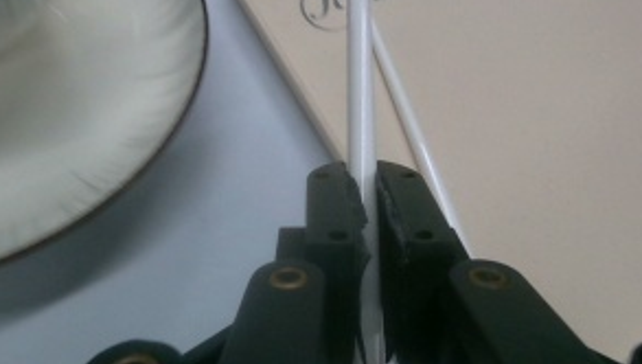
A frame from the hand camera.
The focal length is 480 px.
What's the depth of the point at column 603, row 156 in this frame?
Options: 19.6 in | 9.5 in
9.5 in
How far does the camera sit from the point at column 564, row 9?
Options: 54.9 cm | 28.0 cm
28.0 cm
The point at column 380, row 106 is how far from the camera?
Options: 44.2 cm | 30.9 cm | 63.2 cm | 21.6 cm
21.6 cm
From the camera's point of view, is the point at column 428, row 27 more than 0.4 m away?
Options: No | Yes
No
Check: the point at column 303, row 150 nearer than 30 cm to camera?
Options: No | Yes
Yes
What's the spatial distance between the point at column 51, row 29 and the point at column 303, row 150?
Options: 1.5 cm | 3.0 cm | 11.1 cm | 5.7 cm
11.1 cm
